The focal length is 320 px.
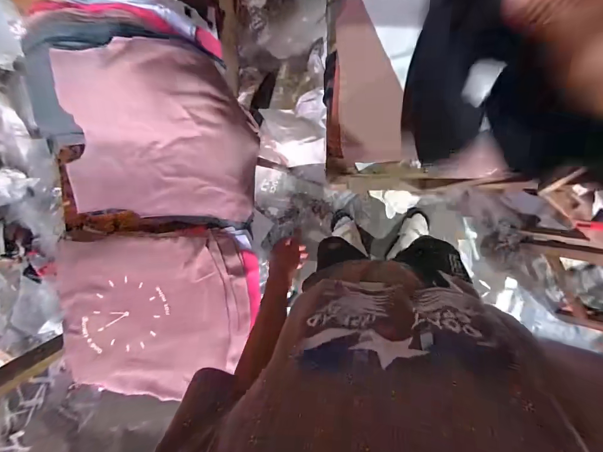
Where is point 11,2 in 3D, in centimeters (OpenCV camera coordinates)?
(-132.7, -102.7, 148.0)

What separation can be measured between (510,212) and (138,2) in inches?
55.25

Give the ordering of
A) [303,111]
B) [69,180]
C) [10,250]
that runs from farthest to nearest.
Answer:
[10,250]
[303,111]
[69,180]

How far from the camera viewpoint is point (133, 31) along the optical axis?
25.82 inches

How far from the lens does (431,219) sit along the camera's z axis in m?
1.45

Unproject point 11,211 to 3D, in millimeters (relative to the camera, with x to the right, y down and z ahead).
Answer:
(-1344, -66, 1499)

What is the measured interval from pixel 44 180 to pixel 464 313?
6.567 ft

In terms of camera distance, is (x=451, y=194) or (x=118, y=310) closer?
(x=118, y=310)

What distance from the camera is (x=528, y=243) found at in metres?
1.37

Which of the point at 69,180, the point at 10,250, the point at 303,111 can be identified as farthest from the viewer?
the point at 10,250

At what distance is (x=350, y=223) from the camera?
1424 millimetres

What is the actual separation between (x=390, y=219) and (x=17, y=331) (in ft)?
6.26

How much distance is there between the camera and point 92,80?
67.1 cm

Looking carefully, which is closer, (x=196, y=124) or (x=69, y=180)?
(x=196, y=124)

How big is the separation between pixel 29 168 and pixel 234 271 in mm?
1562

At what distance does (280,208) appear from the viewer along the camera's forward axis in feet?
4.91

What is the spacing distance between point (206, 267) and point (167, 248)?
101 millimetres

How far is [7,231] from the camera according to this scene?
1.45m

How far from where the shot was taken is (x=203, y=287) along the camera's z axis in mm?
724

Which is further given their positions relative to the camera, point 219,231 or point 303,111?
point 303,111

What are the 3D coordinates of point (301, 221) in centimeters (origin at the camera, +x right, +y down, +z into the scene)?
(0.1, -2.3, 150.2)

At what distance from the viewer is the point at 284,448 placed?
228 mm

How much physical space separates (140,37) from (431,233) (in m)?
1.28
